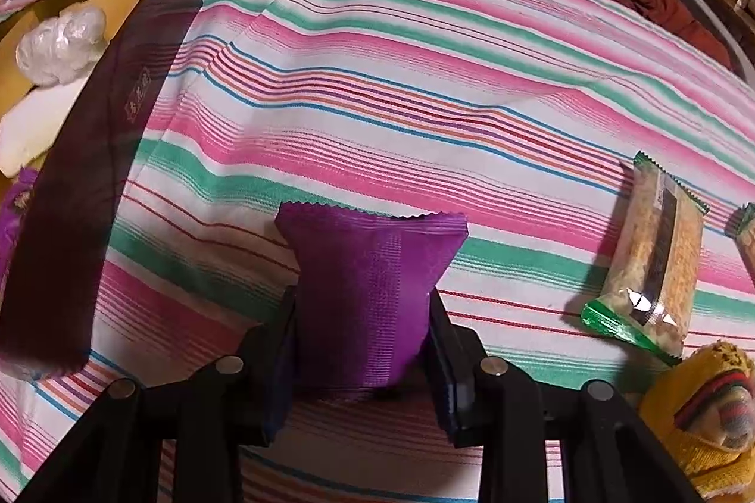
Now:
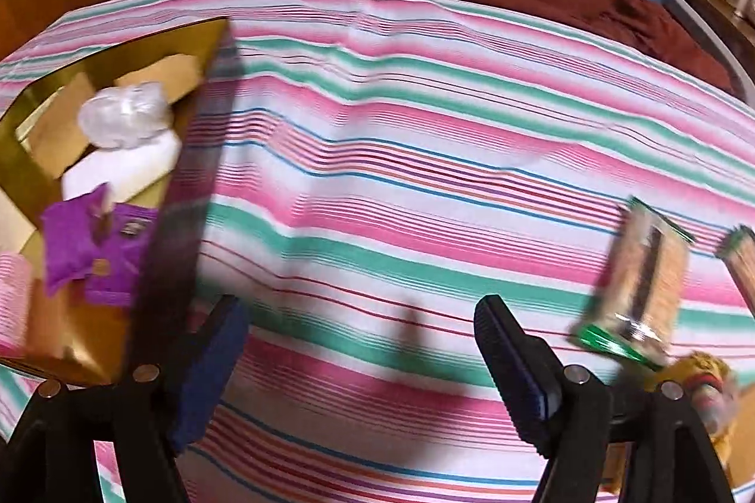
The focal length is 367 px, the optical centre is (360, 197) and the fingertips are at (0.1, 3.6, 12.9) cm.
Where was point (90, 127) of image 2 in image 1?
[26, 60]
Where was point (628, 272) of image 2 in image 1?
[639, 240]
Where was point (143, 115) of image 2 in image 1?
[76, 41]
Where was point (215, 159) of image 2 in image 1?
[153, 91]
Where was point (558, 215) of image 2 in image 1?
[553, 166]
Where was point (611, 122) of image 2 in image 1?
[611, 73]
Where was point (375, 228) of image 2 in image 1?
[322, 167]
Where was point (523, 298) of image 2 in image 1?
[509, 263]
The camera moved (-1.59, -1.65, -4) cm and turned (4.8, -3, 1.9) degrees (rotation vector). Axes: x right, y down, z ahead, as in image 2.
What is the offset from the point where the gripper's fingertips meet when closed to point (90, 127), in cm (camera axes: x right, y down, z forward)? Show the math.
In image 1: (26, 60)
Lens distortion: too large to triangulate
Depth: about 20.3 cm
Right of the camera: about -18.9 cm
Down from the camera: about -4.9 cm
From the fingertips = (right, down, depth) - fingertips = (-18.9, -4.9, 20.3) - (0.1, 3.6, 12.9) = (-19.0, -8.5, 7.4) cm
Between the fingers? no
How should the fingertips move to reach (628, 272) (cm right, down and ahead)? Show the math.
In image 1: (639, 240)
Lens distortion: too large to triangulate
Depth: about 15.9 cm
Right of the camera: about 14.8 cm
Down from the camera: about 4.2 cm
From the fingertips = (right, down, depth) - fingertips = (14.8, 4.2, 15.9) - (0.1, 3.6, 12.9) = (14.7, 0.6, 3.0) cm
Between the fingers? no
